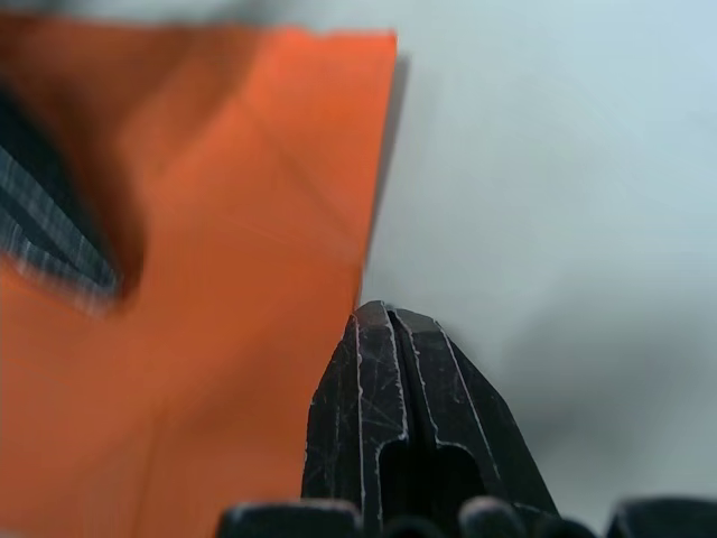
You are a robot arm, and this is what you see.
pixel (287, 202) depth value: 4.3 in
pixel (77, 216) depth value: 3.9 in
pixel (417, 355) depth value: 2.8 in
pixel (151, 501) depth value: 3.6 in
